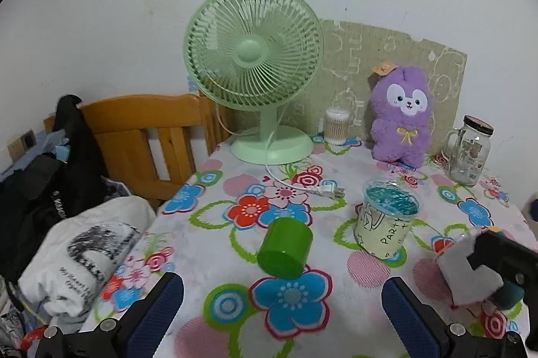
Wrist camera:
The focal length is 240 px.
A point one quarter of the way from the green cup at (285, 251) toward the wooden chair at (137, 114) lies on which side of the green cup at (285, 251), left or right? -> left
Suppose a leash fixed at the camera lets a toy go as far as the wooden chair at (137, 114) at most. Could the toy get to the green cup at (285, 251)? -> yes
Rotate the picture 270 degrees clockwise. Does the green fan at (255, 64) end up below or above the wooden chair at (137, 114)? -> above
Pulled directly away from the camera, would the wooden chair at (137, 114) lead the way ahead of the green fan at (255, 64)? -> yes
